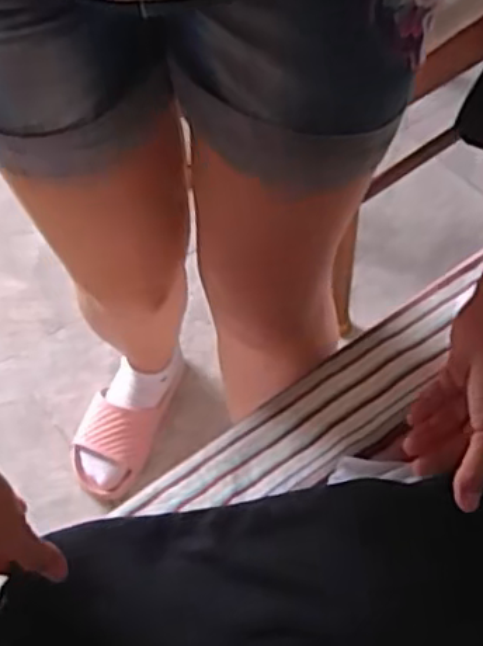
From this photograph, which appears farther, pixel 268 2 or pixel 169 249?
pixel 169 249

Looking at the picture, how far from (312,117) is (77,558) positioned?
1.108 feet

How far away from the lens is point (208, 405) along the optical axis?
1136mm

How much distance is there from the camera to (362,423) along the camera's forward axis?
605mm

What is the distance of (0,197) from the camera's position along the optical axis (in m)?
1.57

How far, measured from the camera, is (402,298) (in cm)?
128.3

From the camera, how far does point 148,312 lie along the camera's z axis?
0.72m

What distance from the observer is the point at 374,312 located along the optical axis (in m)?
1.29

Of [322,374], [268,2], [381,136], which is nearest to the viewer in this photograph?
[268,2]

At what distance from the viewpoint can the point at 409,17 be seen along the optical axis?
51.3 centimetres

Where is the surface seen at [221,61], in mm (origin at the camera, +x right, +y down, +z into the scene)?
(-12, -161, 533)

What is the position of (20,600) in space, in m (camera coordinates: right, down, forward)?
(-0.155, 0.194, 0.537)

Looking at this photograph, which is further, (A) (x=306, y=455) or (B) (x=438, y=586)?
(A) (x=306, y=455)

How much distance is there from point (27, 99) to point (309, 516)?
33.1 centimetres

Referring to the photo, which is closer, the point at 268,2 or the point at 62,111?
the point at 268,2

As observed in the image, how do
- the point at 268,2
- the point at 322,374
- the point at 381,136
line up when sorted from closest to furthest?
1. the point at 268,2
2. the point at 381,136
3. the point at 322,374

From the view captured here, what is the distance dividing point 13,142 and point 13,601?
0.32 m

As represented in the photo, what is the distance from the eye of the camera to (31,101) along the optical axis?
1.818 ft

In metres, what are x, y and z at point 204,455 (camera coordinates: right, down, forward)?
(-0.029, 0.106, 0.621)

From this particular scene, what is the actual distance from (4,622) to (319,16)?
435mm

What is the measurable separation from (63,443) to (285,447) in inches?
23.49

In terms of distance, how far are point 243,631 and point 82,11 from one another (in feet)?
1.32

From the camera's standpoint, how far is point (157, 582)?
0.54 metres
